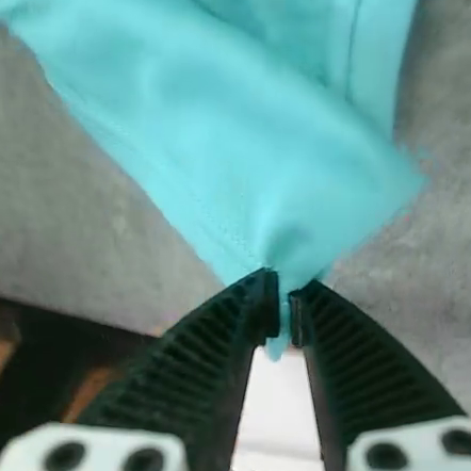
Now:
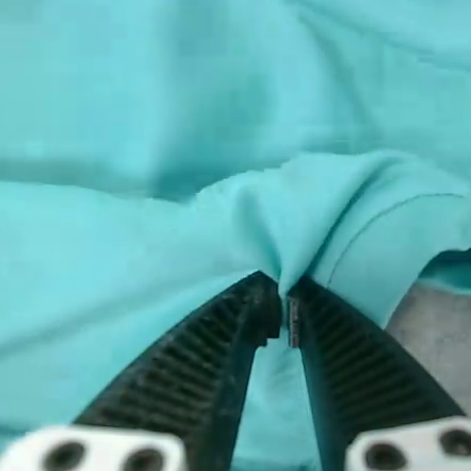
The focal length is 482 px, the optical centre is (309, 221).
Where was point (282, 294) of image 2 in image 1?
moved
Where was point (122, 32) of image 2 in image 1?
out of view
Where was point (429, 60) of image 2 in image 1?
out of view
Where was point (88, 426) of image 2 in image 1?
on the gripper
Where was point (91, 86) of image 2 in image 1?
out of view
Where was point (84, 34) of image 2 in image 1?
out of view
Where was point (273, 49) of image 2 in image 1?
out of view
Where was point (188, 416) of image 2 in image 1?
on the gripper
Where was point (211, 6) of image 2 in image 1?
out of view
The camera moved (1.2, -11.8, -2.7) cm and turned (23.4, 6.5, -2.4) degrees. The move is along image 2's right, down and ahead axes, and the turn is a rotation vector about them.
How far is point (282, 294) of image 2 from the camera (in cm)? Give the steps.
Match in image 1: it moved, so can't triangulate
Depth by eye ≈ 13.0 cm
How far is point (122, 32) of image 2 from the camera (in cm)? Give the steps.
Match in image 1: out of view, so can't triangulate
Depth by eye ≈ 12.9 cm
